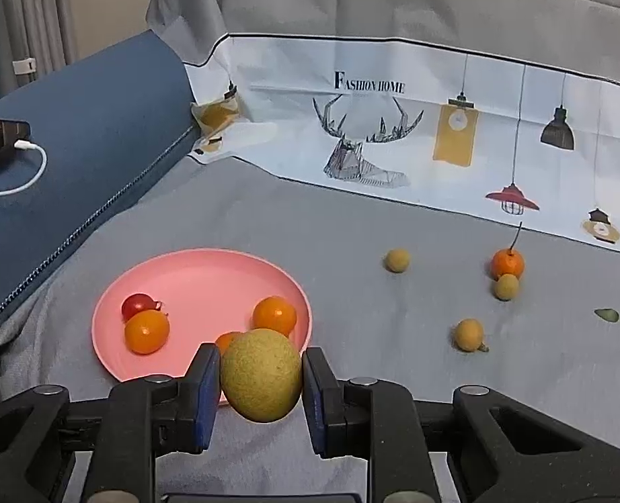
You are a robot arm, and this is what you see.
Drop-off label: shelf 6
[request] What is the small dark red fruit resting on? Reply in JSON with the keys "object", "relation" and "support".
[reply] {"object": "small dark red fruit", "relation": "on", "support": "pink plate"}
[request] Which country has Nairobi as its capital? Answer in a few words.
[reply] Kenya
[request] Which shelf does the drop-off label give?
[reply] Shelf 6
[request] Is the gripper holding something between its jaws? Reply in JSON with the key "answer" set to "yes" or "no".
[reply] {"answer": "yes"}
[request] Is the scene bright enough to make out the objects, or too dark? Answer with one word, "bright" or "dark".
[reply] bright
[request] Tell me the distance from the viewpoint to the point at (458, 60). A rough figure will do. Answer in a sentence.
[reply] The depth of the point at (458, 60) is 71cm.
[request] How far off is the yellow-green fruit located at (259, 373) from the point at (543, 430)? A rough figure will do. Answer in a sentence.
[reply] In the real scene, the point at (543, 430) and the yellow-green fruit located at (259, 373) are separated by 7cm, point to point.
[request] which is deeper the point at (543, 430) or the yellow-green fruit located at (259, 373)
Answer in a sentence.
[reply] Depth comparison of the point at (543, 430) and the yellow-green fruit located at (259, 373): the farther is the yellow-green fruit located at (259, 373).
